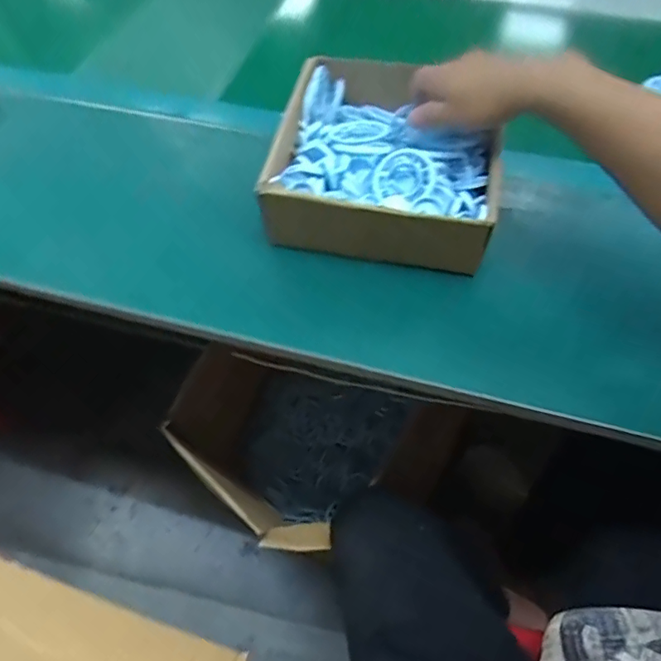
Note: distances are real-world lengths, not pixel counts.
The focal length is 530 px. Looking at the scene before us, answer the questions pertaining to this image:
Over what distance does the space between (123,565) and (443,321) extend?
2.987 feet

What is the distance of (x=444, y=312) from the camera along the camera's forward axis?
1.736 ft

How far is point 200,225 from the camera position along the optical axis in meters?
0.638

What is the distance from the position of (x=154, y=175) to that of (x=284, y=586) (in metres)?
0.814

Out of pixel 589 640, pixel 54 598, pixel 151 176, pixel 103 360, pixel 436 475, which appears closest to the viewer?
pixel 54 598

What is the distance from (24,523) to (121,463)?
224mm

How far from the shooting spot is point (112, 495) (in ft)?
3.726

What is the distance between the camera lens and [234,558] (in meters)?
1.072

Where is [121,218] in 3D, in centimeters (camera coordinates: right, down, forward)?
(-26.6, -14.2, 67.5)

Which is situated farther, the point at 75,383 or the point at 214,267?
the point at 75,383

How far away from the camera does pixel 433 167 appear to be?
474mm

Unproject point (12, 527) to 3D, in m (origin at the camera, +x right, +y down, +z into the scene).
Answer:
(-0.648, 0.402, 1.086)

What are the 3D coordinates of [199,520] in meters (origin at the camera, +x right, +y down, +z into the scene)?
(-0.273, 0.395, 1.105)

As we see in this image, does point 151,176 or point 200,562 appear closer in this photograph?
point 151,176

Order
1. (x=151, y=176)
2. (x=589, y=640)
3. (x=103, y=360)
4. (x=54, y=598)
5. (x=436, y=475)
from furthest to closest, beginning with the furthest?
(x=103, y=360) → (x=436, y=475) → (x=151, y=176) → (x=589, y=640) → (x=54, y=598)

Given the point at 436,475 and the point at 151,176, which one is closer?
the point at 151,176

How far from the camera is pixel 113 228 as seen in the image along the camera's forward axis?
684 mm

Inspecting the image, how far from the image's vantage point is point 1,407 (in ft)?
3.506

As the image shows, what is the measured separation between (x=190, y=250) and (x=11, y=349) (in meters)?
0.582

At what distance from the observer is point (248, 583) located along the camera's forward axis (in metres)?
1.055

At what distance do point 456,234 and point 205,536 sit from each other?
2.960 feet

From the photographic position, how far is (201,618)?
101.2 cm

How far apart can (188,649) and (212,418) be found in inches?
25.68
